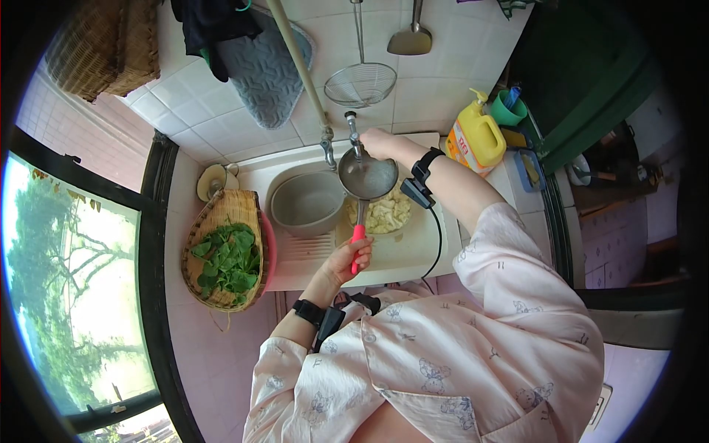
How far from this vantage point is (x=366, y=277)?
647mm

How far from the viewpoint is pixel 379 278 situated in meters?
0.638

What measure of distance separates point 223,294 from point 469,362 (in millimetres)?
632

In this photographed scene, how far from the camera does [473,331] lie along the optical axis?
0.673 feet

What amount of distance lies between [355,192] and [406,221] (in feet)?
0.832

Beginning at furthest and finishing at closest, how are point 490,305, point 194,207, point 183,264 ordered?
point 194,207
point 183,264
point 490,305

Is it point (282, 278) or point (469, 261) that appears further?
point (282, 278)

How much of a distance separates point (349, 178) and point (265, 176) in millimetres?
320

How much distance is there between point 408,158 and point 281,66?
32.0 cm

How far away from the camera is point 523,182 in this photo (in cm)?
46.8

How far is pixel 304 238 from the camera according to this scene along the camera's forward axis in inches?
29.63

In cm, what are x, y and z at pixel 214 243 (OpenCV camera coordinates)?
(-42.1, 7.5, 61.9)

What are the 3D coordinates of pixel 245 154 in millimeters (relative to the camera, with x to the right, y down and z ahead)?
(-369, -233, 732)

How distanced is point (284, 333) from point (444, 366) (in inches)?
11.47

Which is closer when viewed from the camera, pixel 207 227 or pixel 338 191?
pixel 207 227

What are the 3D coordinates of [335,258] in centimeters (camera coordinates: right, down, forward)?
(-2.8, 7.9, 45.5)

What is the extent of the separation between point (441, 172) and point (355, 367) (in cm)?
30.3

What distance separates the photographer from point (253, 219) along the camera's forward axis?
60.7cm

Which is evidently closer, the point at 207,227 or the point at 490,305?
the point at 490,305

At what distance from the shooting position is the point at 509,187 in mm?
503

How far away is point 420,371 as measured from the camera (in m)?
0.192

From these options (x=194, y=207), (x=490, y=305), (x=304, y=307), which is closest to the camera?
(x=490, y=305)

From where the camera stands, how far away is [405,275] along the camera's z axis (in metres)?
0.643
